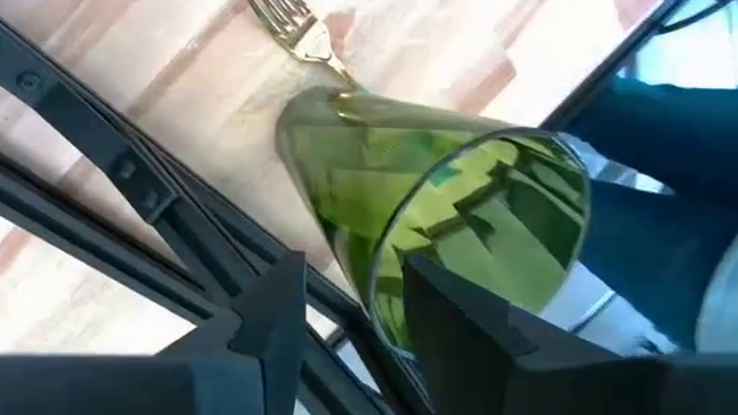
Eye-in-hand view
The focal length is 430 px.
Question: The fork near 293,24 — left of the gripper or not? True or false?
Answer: True

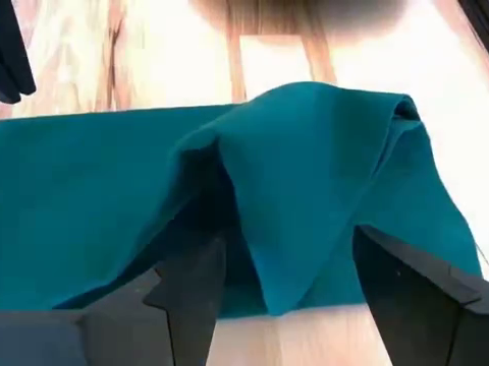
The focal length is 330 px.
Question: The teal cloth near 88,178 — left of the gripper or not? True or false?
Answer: True

